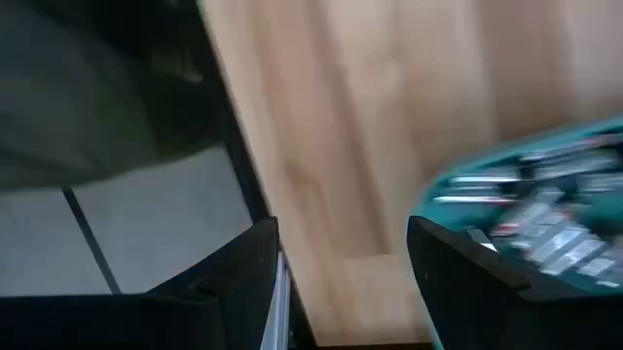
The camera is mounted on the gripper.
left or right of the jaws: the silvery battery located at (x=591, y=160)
Right.

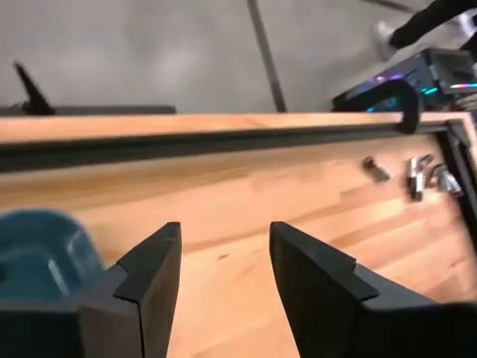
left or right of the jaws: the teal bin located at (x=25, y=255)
Left.

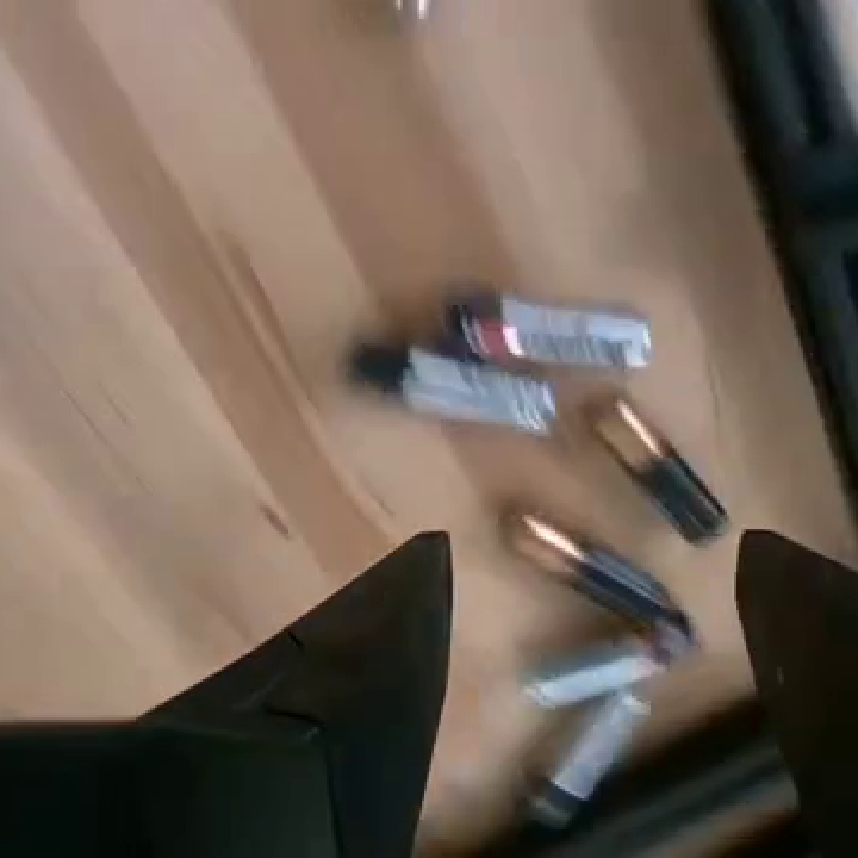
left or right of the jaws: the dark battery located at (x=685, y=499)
Right.

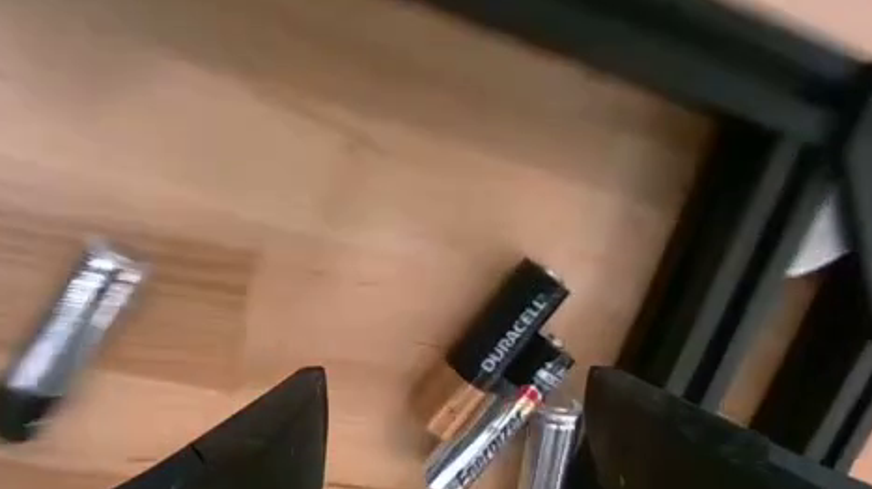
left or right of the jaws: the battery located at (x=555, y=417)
Right.

